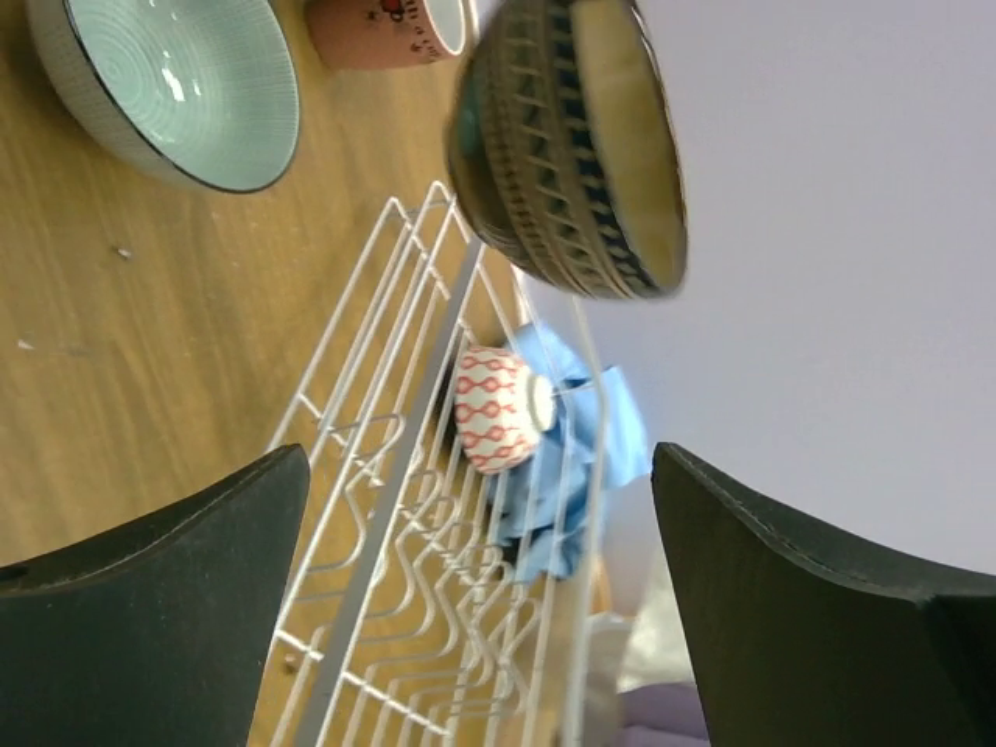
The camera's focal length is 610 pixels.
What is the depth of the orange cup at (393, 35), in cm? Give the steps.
Physical size ≈ 10.2 cm
Opposite edges: (310, 35), (466, 35)
Apparent size = 466 − 310 = 156 px
Depth = focal length × physical size / apparent size = 610 × 10.2 / 156 = 39.9 cm
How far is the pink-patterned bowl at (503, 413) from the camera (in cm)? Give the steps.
Physical size ≈ 10.5 cm
Opposite edges: (502, 471), (507, 350)
Apparent size = √((507 − 502)² + (471 − 350)²) = 121 px
Depth = focal length × physical size / apparent size = 610 × 10.5 / 121 = 52.9 cm
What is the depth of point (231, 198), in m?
0.323
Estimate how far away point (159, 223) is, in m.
0.281
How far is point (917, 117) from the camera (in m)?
0.596
